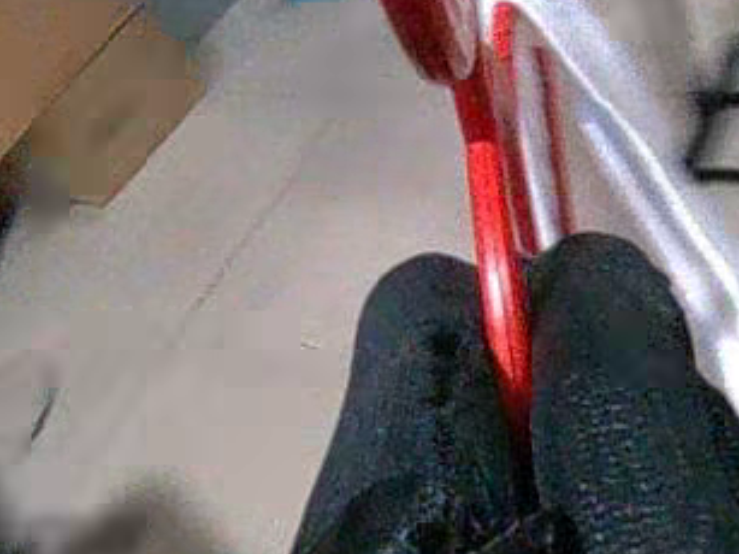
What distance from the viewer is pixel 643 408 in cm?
6.5

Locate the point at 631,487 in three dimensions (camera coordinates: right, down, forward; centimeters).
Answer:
(1.7, 1.3, 6.0)

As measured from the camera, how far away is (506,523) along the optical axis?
0.064m

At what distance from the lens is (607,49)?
154 millimetres

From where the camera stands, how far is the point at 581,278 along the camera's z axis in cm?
7.9

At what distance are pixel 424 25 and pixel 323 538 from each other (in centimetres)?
3.5

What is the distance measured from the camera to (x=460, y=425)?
6.8 cm

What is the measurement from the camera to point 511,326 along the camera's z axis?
3.04 inches

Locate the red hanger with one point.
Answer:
(494, 273)

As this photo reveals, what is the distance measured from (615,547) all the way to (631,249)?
1.31 inches

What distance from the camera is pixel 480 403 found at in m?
0.071

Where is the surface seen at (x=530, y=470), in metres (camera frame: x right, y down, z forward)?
(0.012, 0.014, 0.070)

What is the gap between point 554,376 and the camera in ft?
0.230
